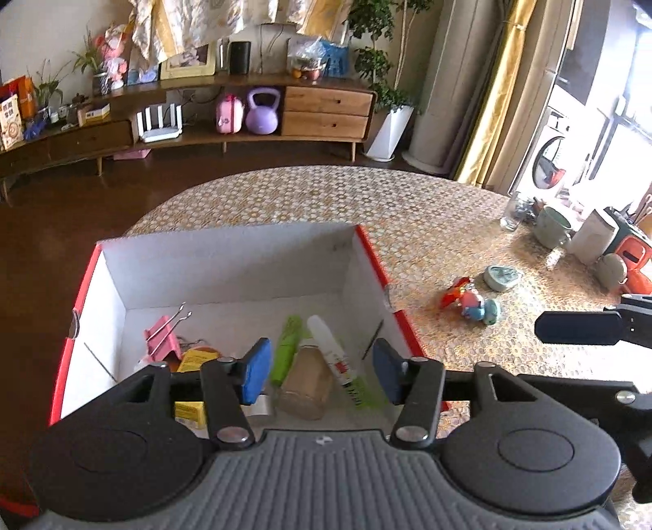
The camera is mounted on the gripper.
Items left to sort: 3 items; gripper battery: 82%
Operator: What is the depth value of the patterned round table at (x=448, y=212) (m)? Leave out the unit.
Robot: 0.60
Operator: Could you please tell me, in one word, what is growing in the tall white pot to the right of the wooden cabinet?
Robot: Plant
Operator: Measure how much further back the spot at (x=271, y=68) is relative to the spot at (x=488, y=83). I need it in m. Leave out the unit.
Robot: 0.24
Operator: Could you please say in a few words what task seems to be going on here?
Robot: Sorting small items with a box
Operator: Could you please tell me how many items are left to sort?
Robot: There are 3 items left to sort.
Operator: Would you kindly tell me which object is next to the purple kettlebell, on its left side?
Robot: A small pink case is next to the purple kettlebell, on its left.
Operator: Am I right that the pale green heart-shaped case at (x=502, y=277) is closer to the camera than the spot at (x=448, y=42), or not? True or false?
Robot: True.
